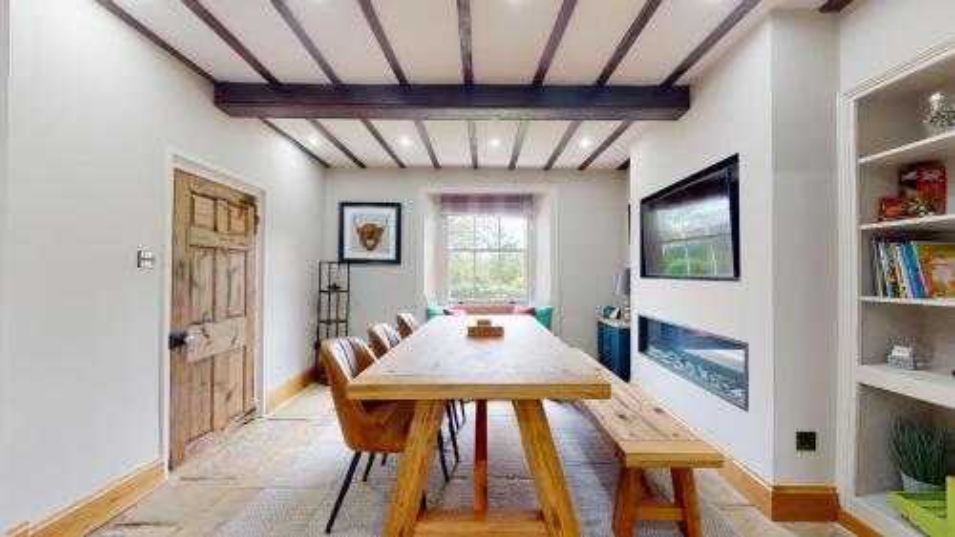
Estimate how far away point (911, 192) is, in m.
2.084
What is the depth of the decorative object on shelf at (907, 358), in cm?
210.0
